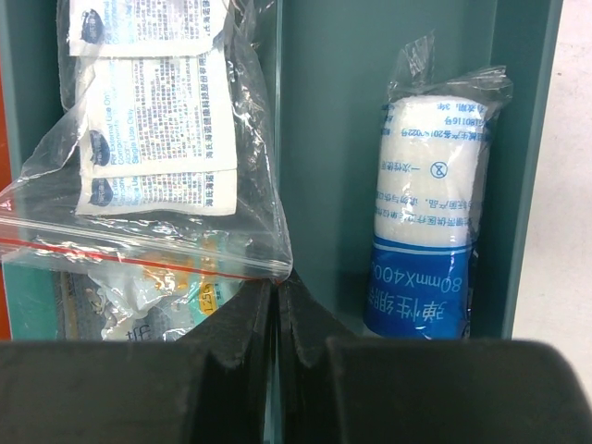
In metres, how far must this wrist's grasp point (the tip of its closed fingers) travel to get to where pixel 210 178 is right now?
0.047

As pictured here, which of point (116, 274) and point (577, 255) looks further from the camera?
point (577, 255)

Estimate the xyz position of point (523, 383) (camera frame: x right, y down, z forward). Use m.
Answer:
(0.018, 0.013, 0.032)

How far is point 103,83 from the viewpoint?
0.116 meters

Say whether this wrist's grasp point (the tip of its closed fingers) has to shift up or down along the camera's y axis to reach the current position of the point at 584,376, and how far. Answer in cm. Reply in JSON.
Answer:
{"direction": "down", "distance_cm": 10.8}

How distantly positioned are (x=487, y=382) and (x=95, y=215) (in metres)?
0.111

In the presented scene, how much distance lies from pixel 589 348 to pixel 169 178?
366 millimetres

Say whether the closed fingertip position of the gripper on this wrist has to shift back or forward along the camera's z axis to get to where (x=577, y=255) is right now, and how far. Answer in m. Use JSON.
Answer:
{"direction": "forward", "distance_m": 0.170}

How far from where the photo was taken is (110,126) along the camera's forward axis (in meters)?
0.117

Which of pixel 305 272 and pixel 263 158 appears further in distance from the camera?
pixel 305 272

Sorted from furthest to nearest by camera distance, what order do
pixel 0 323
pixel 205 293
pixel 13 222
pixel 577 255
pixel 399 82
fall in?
pixel 577 255, pixel 0 323, pixel 399 82, pixel 205 293, pixel 13 222

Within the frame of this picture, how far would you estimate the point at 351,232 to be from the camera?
0.170 metres

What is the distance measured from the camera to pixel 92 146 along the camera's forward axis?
117mm

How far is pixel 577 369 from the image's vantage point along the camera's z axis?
1.097ft

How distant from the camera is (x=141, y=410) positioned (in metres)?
0.029

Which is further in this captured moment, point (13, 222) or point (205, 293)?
point (205, 293)

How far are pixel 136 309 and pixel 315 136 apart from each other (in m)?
0.095

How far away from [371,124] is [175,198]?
8.9 centimetres

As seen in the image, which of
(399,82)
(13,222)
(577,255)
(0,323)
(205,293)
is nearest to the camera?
(13,222)

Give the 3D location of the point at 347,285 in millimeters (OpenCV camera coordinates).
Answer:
(22, 27, 173)

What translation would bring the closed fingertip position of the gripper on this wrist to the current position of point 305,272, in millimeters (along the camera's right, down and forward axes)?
(13, 4, 24)

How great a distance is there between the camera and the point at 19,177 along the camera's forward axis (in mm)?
113

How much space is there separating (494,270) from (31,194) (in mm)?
150

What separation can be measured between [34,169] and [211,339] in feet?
0.265

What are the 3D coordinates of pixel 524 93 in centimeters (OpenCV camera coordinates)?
(7.3, -4.1, 13.0)

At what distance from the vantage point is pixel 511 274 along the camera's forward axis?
13.5 centimetres

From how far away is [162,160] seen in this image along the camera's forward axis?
0.118m
